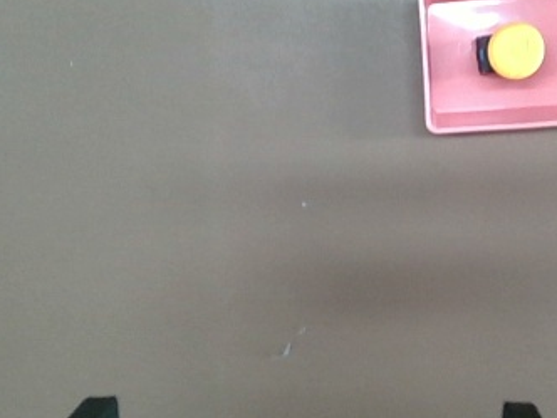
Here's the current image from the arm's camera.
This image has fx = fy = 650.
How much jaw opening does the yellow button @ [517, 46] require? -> 0.039 meters
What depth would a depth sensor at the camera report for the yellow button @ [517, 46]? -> 0.448 meters
